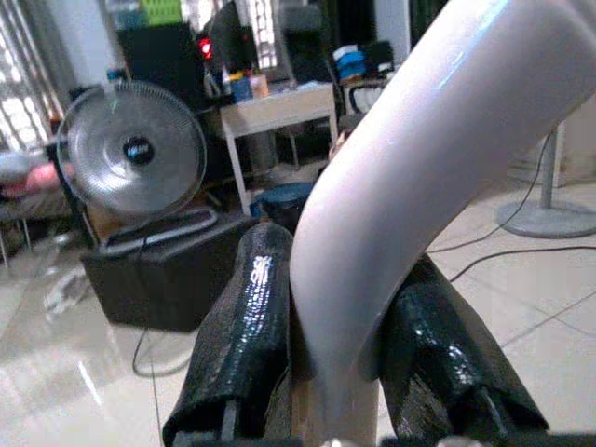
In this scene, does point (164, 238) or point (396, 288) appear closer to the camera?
point (396, 288)

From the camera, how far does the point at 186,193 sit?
1.18 m

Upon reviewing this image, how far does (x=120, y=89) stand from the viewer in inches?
42.20

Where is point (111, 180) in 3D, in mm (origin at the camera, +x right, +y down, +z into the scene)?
(-535, -115, 1065)

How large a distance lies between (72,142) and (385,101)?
116.8 centimetres

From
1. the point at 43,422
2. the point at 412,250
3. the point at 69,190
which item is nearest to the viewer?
the point at 412,250

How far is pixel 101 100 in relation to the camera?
1.05 metres

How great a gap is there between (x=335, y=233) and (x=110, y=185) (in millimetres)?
1146

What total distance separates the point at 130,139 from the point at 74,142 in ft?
0.47

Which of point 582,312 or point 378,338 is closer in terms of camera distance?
point 378,338

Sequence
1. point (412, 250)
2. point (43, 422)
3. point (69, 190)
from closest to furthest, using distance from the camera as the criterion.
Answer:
point (412, 250) → point (43, 422) → point (69, 190)

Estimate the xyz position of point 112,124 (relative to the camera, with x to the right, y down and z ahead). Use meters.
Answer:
(-0.531, -0.274, 1.063)

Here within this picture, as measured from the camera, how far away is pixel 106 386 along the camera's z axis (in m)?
1.00

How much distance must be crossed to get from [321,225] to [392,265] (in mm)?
13

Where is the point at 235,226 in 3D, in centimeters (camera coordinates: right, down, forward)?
(-20.2, 1.9, 118.6)

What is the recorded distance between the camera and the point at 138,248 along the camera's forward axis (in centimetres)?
111.0

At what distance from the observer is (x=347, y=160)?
64 millimetres

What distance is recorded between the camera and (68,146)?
40.18 inches

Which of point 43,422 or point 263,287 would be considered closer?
point 263,287

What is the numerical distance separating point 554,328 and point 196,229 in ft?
3.33

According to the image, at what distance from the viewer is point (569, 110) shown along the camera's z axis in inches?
3.05

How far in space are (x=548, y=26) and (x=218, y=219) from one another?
3.957 ft

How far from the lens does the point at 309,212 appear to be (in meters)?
0.07
